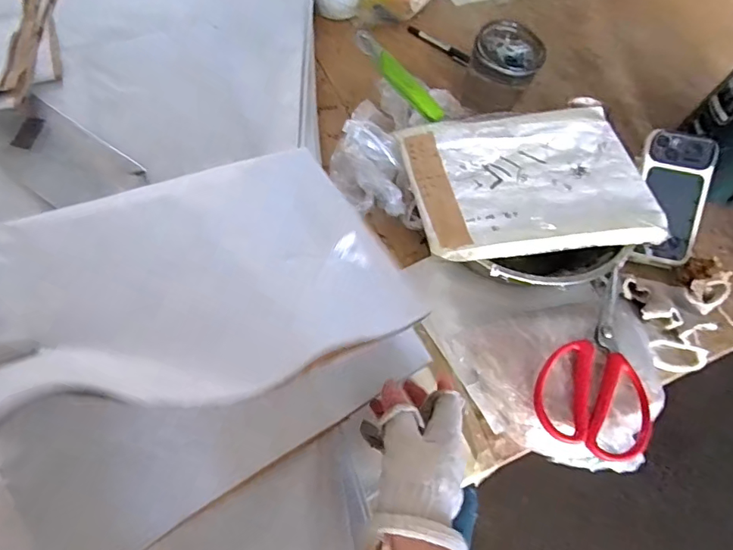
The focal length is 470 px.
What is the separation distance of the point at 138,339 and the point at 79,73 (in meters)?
0.425

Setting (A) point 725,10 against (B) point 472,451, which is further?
(A) point 725,10

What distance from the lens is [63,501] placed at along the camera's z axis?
333mm

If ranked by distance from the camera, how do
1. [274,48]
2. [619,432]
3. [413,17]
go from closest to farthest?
1. [619,432]
2. [274,48]
3. [413,17]

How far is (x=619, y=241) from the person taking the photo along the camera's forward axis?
0.486 metres

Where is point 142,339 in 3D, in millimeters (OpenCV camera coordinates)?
(-170, 48, 342)

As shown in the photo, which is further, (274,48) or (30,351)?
(274,48)

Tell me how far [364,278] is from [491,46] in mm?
341

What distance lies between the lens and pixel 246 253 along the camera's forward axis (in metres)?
0.399

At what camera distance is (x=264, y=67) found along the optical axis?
1.992ft

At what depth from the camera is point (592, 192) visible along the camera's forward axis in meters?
0.511

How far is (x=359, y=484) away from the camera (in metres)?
0.407

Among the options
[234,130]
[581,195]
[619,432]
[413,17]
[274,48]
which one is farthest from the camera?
[413,17]

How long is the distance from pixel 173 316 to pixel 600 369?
36.7 centimetres

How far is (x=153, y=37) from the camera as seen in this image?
608 millimetres

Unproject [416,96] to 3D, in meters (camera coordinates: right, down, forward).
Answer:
(0.054, -0.198, 0.532)

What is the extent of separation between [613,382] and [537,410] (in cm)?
7.4

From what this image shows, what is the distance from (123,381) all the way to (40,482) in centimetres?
10.3

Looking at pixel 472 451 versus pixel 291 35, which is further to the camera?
pixel 291 35

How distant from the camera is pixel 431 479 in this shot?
0.352 meters

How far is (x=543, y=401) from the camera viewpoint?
1.380 feet

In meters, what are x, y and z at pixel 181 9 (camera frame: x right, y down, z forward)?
(-0.256, -0.366, 0.630)

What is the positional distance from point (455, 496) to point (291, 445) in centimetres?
13.8
